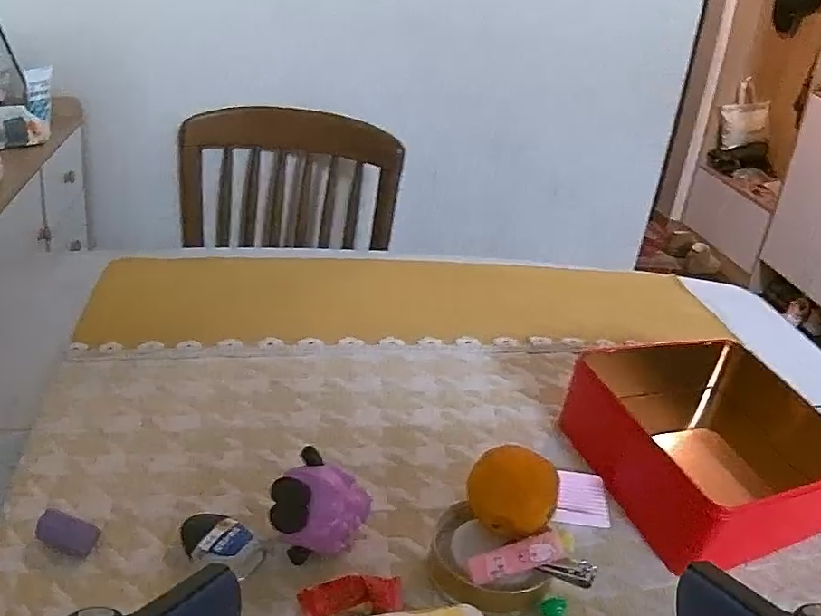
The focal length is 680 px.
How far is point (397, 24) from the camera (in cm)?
115.8
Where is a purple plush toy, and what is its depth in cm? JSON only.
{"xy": [323, 512], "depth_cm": 36.8}
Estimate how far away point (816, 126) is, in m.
2.321
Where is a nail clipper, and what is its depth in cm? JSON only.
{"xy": [569, 572], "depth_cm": 37.0}
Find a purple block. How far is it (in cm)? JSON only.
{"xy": [67, 534], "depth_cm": 34.6}
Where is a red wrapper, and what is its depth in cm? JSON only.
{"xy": [348, 595], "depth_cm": 34.9}
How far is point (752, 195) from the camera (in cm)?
277.1
